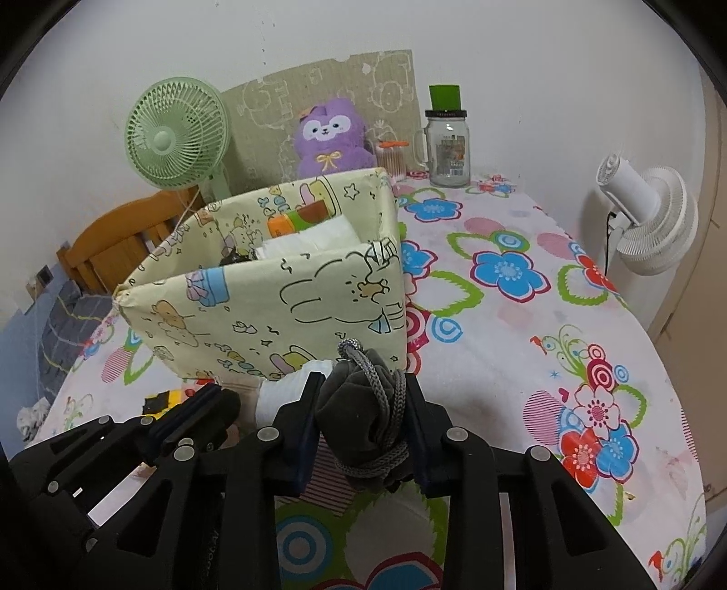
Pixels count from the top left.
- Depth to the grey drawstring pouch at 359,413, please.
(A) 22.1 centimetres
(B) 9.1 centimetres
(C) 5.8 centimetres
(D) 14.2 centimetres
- B
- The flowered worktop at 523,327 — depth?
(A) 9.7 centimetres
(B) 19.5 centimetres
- B
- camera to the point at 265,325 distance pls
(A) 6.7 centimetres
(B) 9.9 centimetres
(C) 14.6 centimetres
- C
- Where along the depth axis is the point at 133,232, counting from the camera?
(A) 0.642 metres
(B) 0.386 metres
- A
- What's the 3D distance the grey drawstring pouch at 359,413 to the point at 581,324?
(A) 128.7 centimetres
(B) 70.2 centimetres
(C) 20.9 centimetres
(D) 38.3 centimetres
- C
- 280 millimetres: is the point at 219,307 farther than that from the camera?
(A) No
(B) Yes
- A
